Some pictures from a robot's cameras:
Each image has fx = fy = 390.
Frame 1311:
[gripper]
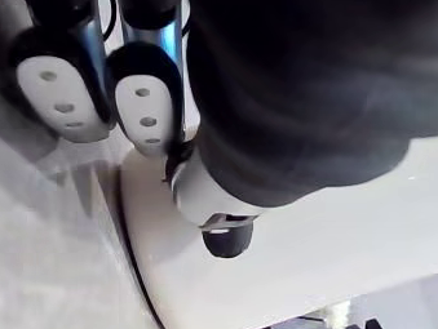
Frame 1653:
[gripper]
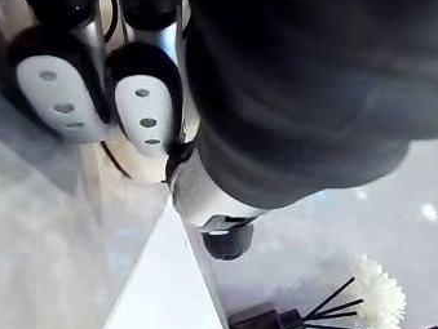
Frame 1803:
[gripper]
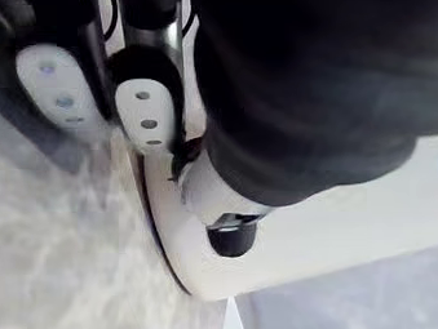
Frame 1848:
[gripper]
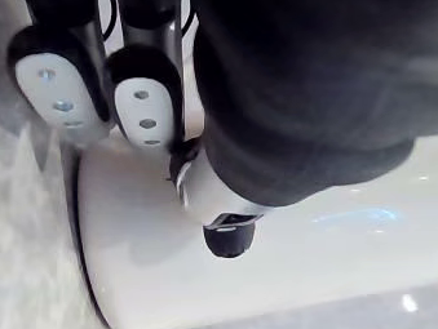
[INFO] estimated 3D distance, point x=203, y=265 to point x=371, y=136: 84 millimetres
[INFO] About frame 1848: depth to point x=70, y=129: 101 millimetres
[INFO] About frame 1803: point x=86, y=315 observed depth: 85 millimetres
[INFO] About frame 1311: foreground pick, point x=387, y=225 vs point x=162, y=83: Point x=162, y=83
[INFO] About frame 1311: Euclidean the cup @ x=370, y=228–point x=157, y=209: 67 millimetres
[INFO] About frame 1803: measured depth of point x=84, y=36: 71 millimetres
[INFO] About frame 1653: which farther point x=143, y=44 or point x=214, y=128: Point x=143, y=44
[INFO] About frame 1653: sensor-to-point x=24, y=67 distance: 89 millimetres
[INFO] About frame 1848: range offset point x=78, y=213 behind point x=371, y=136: 82 millimetres
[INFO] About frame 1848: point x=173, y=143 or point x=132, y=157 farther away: Point x=132, y=157
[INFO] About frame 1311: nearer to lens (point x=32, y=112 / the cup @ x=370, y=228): Point x=32, y=112
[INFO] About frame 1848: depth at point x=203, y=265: 131 millimetres
